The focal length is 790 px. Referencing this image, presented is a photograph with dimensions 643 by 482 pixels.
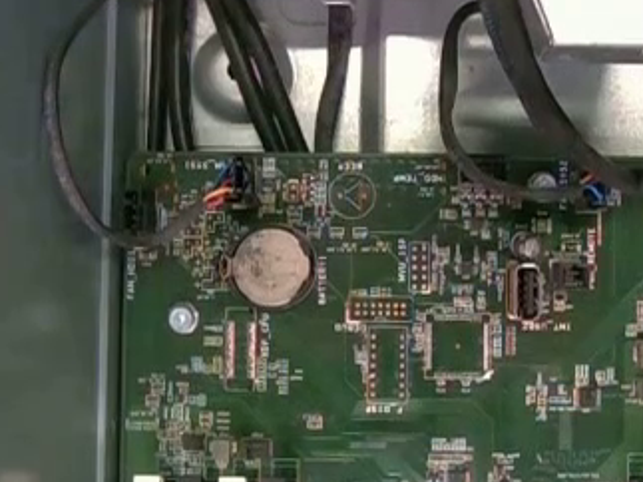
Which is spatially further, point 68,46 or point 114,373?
point 114,373

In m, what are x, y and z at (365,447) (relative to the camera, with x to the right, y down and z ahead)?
(0.012, 0.054, 0.208)

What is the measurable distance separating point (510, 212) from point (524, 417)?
54mm

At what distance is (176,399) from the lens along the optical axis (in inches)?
8.44

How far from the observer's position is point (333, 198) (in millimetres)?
210

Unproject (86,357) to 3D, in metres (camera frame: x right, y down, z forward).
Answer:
(-0.057, 0.029, 0.203)

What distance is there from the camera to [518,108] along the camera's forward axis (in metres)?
0.216

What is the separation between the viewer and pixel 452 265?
206 millimetres

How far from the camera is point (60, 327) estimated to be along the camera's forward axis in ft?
0.616

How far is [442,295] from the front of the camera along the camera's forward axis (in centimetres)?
20.6

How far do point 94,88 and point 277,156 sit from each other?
48 millimetres

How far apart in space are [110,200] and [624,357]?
13.9 centimetres

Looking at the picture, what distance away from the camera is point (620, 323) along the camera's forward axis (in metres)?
0.201

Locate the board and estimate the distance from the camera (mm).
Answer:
[442,325], 206 mm

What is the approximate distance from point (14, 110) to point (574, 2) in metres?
0.111

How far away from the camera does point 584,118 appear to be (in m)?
0.214

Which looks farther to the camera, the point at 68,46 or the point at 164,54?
the point at 164,54

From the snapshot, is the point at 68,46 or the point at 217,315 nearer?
the point at 68,46
